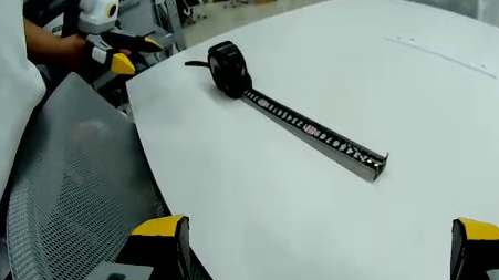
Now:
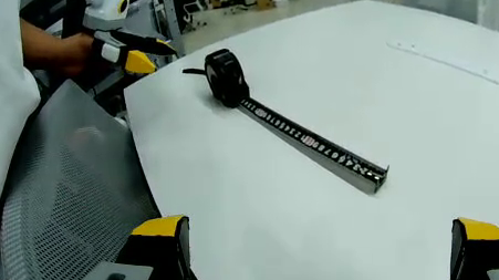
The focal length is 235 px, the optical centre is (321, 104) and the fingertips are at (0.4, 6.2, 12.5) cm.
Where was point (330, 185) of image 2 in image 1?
[331, 174]
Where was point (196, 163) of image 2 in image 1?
[200, 153]
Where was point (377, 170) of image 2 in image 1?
[377, 158]
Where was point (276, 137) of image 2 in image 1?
[278, 127]
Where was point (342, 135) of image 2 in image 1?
[344, 126]
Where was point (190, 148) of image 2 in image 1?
[193, 140]
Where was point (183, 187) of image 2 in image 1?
[186, 179]
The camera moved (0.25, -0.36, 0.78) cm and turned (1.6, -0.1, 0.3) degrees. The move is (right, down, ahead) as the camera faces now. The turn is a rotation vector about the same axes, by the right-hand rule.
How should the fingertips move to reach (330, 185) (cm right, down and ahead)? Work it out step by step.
In image 1: (331, 174)
Lens distortion: small
Corrected for the turn = (331, 174) rotated by (-1.6, 0.1, -0.3) degrees = (332, 181)
Shift in y = 181 - 185 = -4 px, too small to triangulate
Depth by eye ≈ 22.7 cm
Right of the camera ≈ 0.9 cm
Down from the camera ≈ 8.1 cm
Offset = (right, down, depth) - fingertips = (0.9, 8.1, 22.7) - (0.4, 6.2, 12.5) = (0.5, 1.9, 10.2) cm
Would the fingertips close on that exact spot? no
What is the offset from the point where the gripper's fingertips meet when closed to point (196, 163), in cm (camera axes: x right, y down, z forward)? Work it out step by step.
In image 1: (200, 153)
Lens distortion: too large to triangulate
Depth by eye ≈ 26.1 cm
Right of the camera ≈ -15.8 cm
Down from the camera ≈ 7.4 cm
Offset = (right, down, depth) - fingertips = (-15.8, 7.4, 26.1) - (0.4, 6.2, 12.5) = (-16.2, 1.2, 13.6) cm
Would the fingertips close on that exact spot? no
